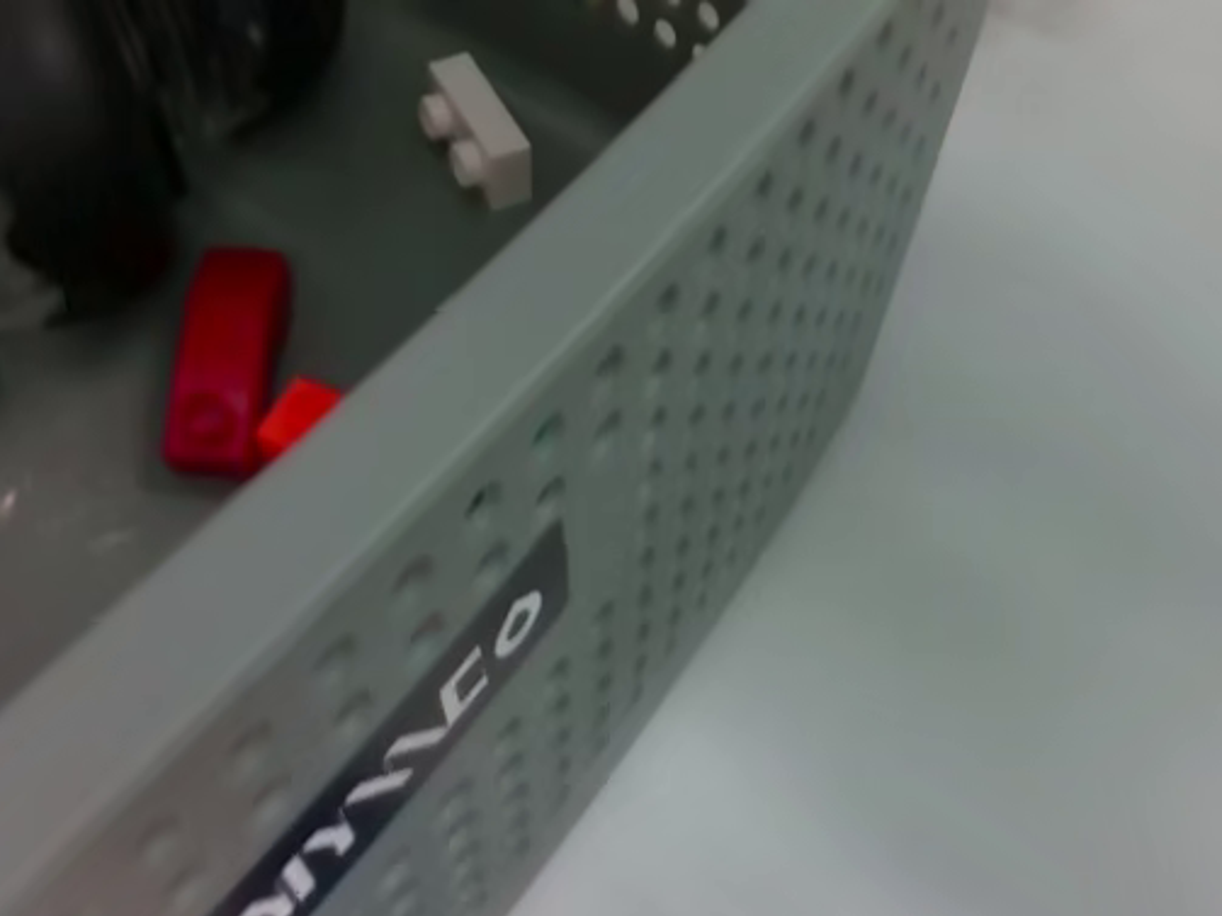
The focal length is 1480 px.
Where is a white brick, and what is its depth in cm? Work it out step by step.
Position in the image: (477, 134)
Opposite edges: (427, 65), (521, 202)
Size in pixels = sqrt((521 - 427)**2 + (202 - 65)**2) = 166 px
True size ~ 3.5 cm
Distance = focal length * true size / size in pixels = 1480 * 3.5 / 166 = 31.2 cm
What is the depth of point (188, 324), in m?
0.281
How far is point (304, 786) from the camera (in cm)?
13.7
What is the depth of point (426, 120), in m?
0.323
